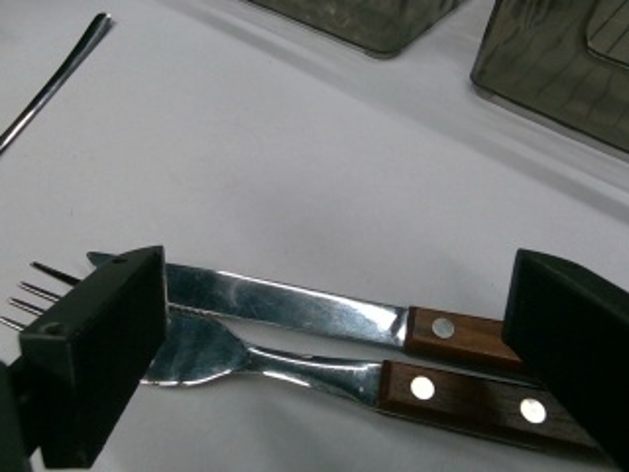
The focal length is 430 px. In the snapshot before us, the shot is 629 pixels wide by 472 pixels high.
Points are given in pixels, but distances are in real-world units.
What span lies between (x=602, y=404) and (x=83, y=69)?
243 millimetres

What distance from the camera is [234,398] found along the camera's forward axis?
11.8 centimetres

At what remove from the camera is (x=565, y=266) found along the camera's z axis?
0.081 m

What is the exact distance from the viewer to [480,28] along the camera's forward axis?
0.223 m

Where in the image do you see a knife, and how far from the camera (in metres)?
(309, 313), 0.130 metres

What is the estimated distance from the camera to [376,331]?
12.6cm

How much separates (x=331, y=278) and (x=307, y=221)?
0.025m

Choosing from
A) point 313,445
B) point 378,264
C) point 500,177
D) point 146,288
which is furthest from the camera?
point 500,177

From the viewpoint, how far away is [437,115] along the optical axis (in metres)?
0.185

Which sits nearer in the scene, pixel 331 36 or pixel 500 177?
pixel 500 177

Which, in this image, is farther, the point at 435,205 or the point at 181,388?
the point at 435,205

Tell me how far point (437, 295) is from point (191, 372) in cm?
7.8

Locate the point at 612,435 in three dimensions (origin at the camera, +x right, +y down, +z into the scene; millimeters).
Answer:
(45, 30, 67)

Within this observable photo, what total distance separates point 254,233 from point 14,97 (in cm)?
15.0

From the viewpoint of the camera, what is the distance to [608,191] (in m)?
0.160

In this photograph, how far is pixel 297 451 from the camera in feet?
0.362

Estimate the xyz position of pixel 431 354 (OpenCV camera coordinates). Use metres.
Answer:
(0.032, 0.033, 0.121)

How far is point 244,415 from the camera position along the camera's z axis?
11.5 centimetres
